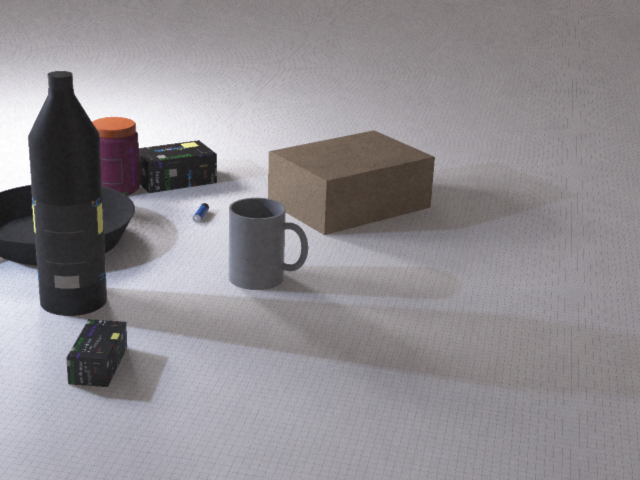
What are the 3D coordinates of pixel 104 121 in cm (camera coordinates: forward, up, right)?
(176.1, 19.6, -35.6)

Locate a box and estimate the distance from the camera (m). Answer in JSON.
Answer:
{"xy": [350, 180], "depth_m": 1.653}

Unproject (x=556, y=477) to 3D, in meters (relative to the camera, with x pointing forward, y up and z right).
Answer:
(1.113, -0.248, 0.247)

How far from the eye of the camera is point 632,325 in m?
1.43

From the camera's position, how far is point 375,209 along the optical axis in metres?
1.71

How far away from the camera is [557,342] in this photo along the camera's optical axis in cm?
137.8

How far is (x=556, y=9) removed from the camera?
10.939 ft

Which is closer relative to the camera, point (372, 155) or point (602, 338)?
point (602, 338)

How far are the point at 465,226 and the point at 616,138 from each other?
61.0 centimetres

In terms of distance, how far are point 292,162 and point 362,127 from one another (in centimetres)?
50.1

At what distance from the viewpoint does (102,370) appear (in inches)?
48.33

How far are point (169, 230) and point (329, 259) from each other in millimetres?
262

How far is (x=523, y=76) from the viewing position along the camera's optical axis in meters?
2.58

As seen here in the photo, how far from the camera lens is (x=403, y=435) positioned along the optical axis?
1172 millimetres

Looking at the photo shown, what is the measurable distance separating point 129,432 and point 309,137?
104.0cm

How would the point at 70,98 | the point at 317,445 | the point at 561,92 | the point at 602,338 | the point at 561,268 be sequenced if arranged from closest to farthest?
the point at 317,445 → the point at 70,98 → the point at 602,338 → the point at 561,268 → the point at 561,92

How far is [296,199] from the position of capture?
5.588ft

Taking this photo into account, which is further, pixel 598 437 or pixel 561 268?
pixel 561 268
